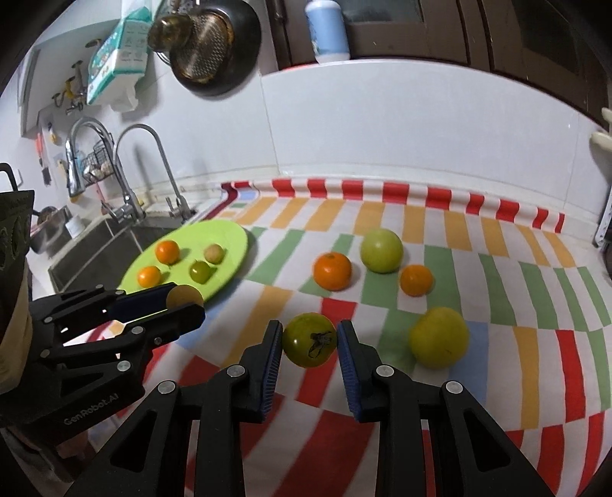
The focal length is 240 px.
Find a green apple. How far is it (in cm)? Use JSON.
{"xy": [381, 250], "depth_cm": 24.0}
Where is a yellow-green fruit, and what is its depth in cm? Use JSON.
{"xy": [439, 337], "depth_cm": 14.5}
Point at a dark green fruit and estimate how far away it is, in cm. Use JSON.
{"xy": [310, 340], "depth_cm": 11.1}
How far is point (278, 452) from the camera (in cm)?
13.0
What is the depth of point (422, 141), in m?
0.310
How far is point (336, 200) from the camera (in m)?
0.413
